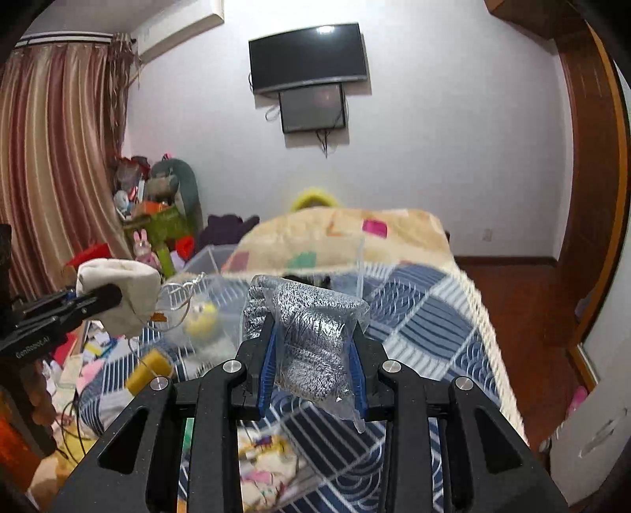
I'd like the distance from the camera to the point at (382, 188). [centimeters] approximately 148.8 cm
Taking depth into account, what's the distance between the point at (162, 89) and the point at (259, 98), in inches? approximately 36.6 in
